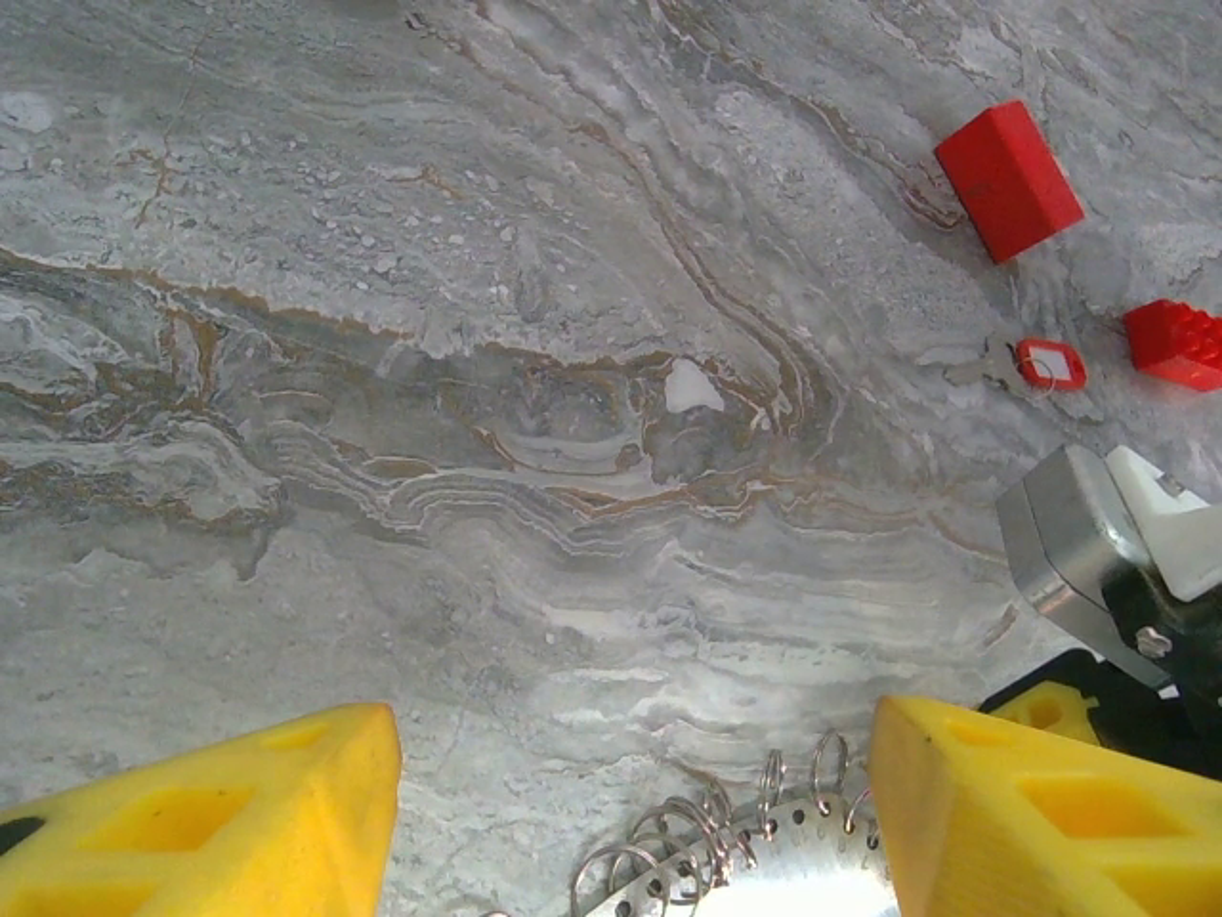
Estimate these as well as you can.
Q: In pixel coordinates where y counts downward from the top row, which of the red block at (999, 163) or the key at (999, 367) has the larger y value?
A: the key
Q: If a waterline drawn on the image rose steadily from its bottom edge, which of the key at (999, 367) or the red block at (999, 163) would it reach first?
A: the key
